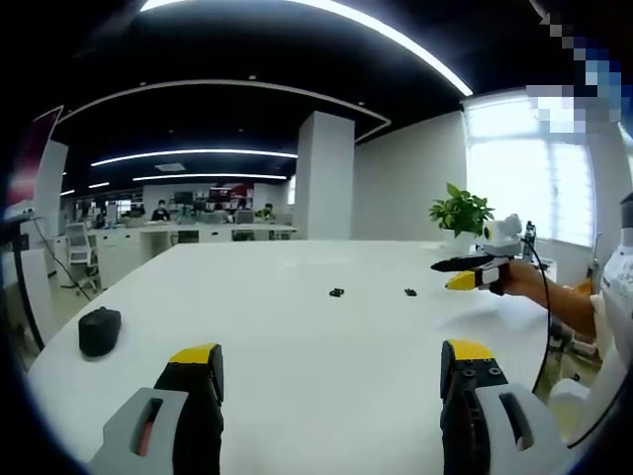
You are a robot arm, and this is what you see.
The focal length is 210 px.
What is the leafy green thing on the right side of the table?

A plant

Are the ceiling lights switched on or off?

The ceiling lights are switched on.

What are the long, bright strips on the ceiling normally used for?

They are used to light up the room.

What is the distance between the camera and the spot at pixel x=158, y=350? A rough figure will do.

15 cm, roughly.

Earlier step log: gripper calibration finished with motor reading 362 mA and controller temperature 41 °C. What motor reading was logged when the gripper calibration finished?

362 mA

